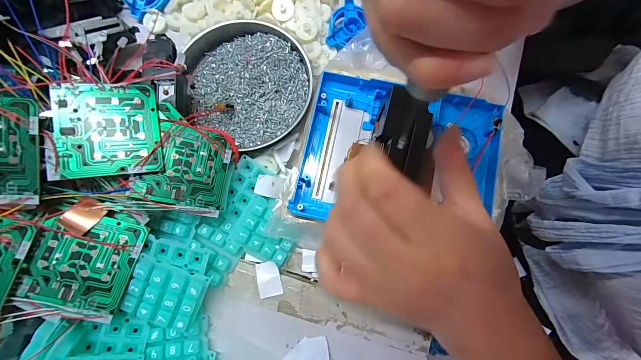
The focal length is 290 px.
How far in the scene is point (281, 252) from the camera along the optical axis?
27.0 cm

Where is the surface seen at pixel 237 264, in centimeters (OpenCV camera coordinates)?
(-7.5, 7.7, 26.5)

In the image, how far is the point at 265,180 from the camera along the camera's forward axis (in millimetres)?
273

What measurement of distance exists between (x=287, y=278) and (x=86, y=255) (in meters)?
0.16

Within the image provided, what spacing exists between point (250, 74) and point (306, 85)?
6.0 cm

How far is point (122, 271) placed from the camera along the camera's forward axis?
9.04 inches

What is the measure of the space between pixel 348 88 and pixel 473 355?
222 mm

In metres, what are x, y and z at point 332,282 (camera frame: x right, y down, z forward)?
(0.007, 0.061, 0.174)

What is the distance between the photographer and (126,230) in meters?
0.24

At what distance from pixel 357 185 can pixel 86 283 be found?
0.22 m

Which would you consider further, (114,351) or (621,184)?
(114,351)

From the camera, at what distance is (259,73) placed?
0.30 meters

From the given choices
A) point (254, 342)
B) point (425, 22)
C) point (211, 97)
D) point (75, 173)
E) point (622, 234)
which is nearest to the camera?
point (425, 22)

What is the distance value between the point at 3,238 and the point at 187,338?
0.15m

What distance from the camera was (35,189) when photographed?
0.21 metres

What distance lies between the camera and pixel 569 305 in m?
0.29

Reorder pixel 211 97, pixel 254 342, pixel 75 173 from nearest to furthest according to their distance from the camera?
pixel 75 173 < pixel 254 342 < pixel 211 97

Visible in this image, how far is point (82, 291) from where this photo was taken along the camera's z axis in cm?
22.1

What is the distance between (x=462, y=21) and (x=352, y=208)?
0.308 ft

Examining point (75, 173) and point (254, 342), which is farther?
point (254, 342)

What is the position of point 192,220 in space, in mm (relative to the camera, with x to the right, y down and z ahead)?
(-115, 37, 265)

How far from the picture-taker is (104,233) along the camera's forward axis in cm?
23.2

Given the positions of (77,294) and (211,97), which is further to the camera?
(211,97)
